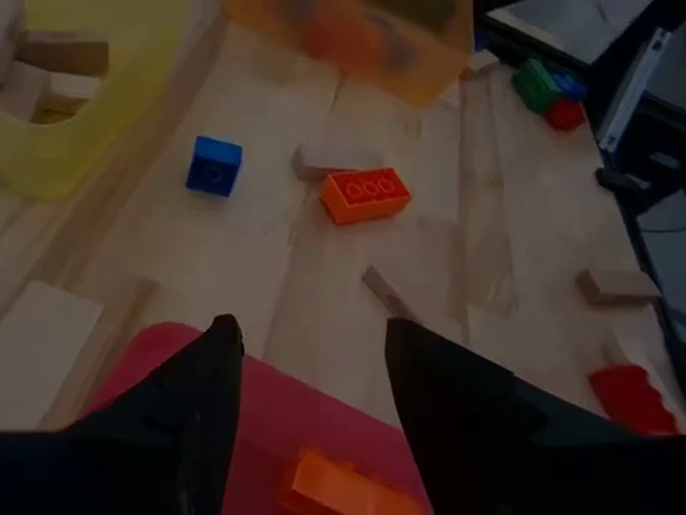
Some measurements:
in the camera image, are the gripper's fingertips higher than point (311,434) Yes.
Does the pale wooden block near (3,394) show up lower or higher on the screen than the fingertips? The pale wooden block near (3,394) is lower in the photo.
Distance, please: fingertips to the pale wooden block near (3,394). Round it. I estimate 0.18 m.
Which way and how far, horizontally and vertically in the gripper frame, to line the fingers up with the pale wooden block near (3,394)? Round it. Move the gripper 0.14 m left and 0.08 m down.
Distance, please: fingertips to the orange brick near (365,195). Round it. I estimate 0.26 m.
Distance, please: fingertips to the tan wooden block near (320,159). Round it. I estimate 0.28 m.
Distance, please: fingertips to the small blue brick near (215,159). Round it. I estimate 0.22 m.
